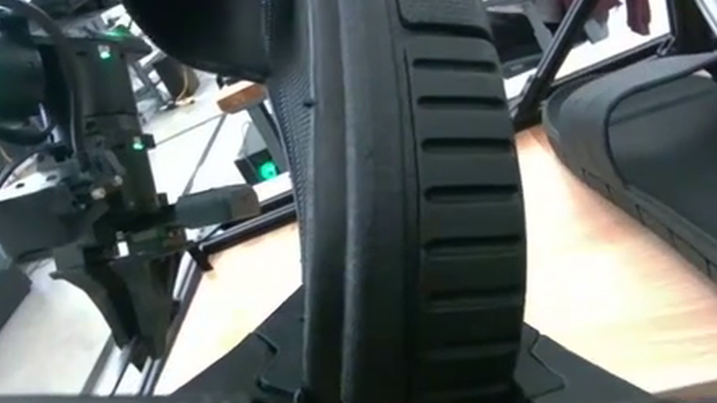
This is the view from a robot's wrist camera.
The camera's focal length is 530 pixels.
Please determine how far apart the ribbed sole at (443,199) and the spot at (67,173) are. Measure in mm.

288 millimeters

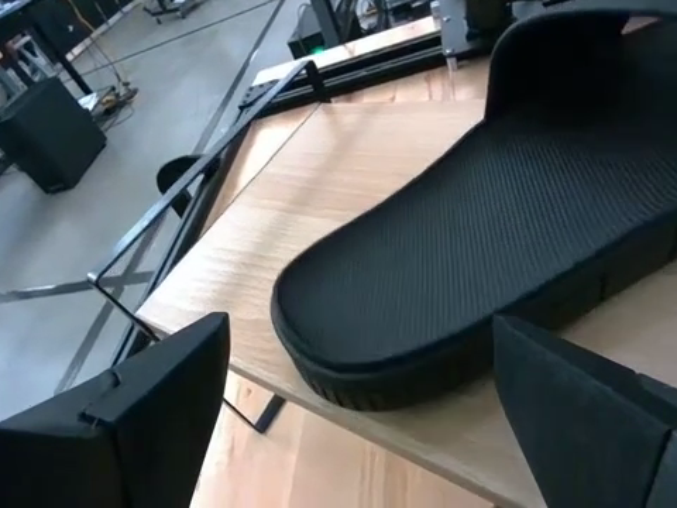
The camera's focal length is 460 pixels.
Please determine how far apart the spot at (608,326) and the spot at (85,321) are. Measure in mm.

2393 millimeters

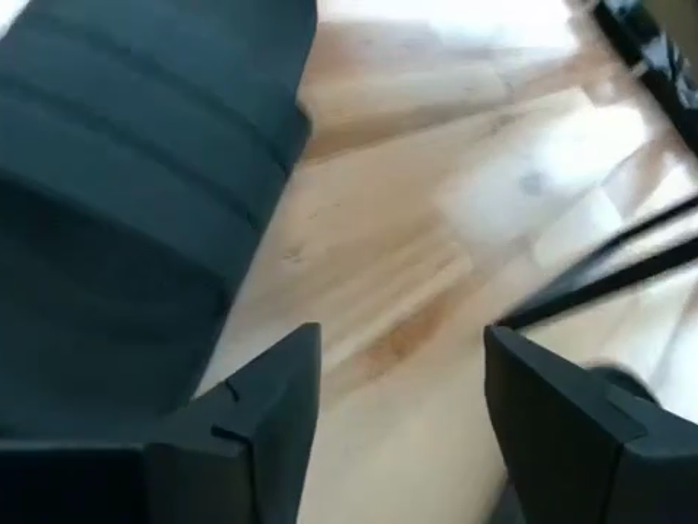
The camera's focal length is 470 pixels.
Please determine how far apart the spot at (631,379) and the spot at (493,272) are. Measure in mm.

126 millimeters

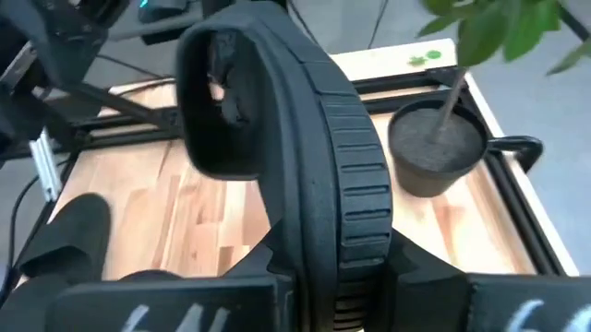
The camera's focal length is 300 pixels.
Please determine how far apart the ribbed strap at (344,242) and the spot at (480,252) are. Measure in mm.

395 millimeters

